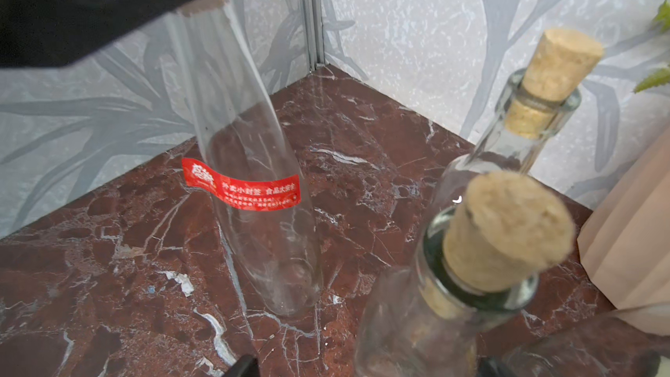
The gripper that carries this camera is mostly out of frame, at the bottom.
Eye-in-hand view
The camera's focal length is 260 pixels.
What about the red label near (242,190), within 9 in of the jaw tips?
yep
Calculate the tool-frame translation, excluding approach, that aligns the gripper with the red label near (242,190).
3.0 in to the left, 1.2 in up
